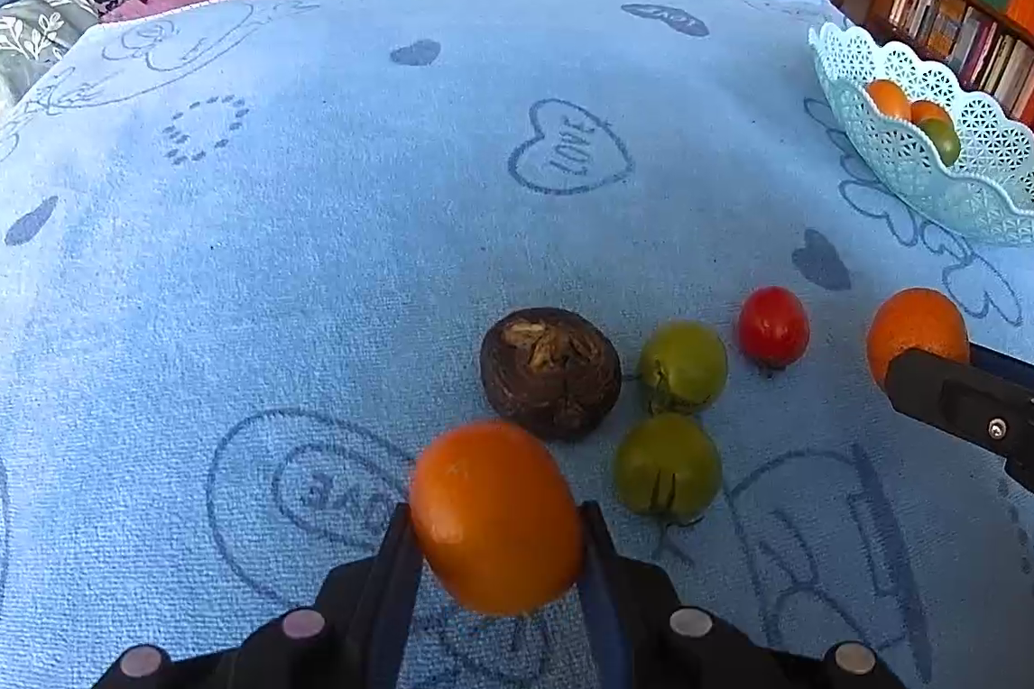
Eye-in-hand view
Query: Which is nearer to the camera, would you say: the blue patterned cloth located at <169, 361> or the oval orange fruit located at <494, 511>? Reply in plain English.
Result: The oval orange fruit, it seems.
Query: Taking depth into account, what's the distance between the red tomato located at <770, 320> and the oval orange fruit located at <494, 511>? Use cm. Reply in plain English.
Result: My estimate is 12.3 centimetres.
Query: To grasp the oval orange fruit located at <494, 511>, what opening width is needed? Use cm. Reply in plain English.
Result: I'd estimate 3.0 centimetres.
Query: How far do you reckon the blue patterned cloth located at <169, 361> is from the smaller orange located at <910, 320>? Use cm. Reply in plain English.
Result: My estimate is 23.3 centimetres.
